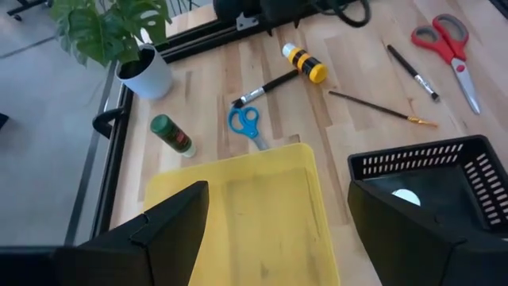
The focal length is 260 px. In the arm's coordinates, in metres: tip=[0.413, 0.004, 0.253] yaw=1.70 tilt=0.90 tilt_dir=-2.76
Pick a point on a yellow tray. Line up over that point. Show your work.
Yellow tray: pixel (267, 243)
Spot straight below the gripper: (327, 256)
Gap right in the picture ≈ -0.081 m
Gap up in the picture ≈ 0.021 m
Picture right, in the arm's axes = (cos(yaw), sin(yaw)) = (cos(1.70), sin(1.70)) = (-0.129, 0.992)
Picture up, in the arm's axes = (-sin(yaw), cos(yaw)) = (-0.992, -0.129)
Move = gap right × picture right + gap up × picture up = -0.081 × (-0.129, 0.992) + 0.021 × (-0.992, -0.129) = (-0.010, -0.083) m
New position = tip + move = (0.413, 0.004) + (-0.010, -0.083) = (0.403, -0.079) m
Length of the move = √((-0.010)² + (-0.083)²) = 0.084 m
Lined up before moving (within 0.02 m)? 0.084 ≥ 0.02, so no
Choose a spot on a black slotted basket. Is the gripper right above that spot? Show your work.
Black slotted basket: pixel (450, 169)
Spot straight below the gripper: (327, 256)
Gap right in the picture ≈ 0.171 m
Gap up in the picture ≈ 0.100 m
Picture right, in the arm's axes = (cos(yaw), sin(yaw)) = (cos(1.70), sin(1.70)) = (-0.129, 0.992)
Picture up, in the arm's axes = (-sin(yaw), cos(yaw)) = (-0.992, -0.129)
Move = gap right × picture right + gap up × picture up = 0.171 × (-0.129, 0.992) + 0.100 × (-0.992, -0.129) = (-0.121, 0.157) m
New position = tip + move = (0.413, 0.004) + (-0.121, 0.157) = (0.292, 0.161) m
Length of the move = √((-0.121)² + 0.157²) = 0.198 m
Lined up (within 0.02 m)? 0.198 ≥ 0.02, so no
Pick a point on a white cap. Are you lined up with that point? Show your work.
White cap: pixel (288, 48)
Spot straight below the gripper: (327, 256)
Gap right in the picture ≈ -0.023 m
Gap up in the picture ≈ 0.362 m
Picture right, in the arm's axes = (cos(yaw), sin(yaw)) = (cos(1.70), sin(1.70)) = (-0.129, 0.992)
Picture up, in the arm's axes = (-sin(yaw), cos(yaw)) = (-0.992, -0.129)
Move = gap right × picture right + gap up × picture up = -0.023 × (-0.129, 0.992) + 0.362 × (-0.992, -0.129) = (-0.356, -0.070) m
New position = tip + move = (0.413, 0.004) + (-0.356, -0.070) = (0.057, -0.066) m
Length of the move = √((-0.356)² + (-0.070)²) = 0.363 m
Lined up (within 0.02 m)? 0.363 ≥ 0.02, so no
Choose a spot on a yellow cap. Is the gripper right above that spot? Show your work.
Yellow cap: pixel (318, 75)
Spot straight below the gripper: (327, 256)
Gap right in the picture ≈ 0.024 m (measured parallel to the ground, though from here the point appears left of the landing spot)
Gap up in the picture ≈ 0.286 m
Picture right, in the arm's axes = (cos(yaw), sin(yaw)) = (cos(1.70), sin(1.70)) = (-0.129, 0.992)
Picture up, in the arm's axes = (-sin(yaw), cos(yaw)) = (-0.992, -0.129)
Move = gap right × picture right + gap up × picture up = 0.024 × (-0.129, 0.992) + 0.286 × (-0.992, -0.129) = (-0.287, -0.013) m
New position = tip + move = (0.413, 0.004) + (-0.287, -0.013) = (0.126, -0.009) m
Length of the move = √((-0.287)² + (-0.013)²) = 0.287 m
Lined up (within 0.02 m)? 0.287 ≥ 0.02, so no
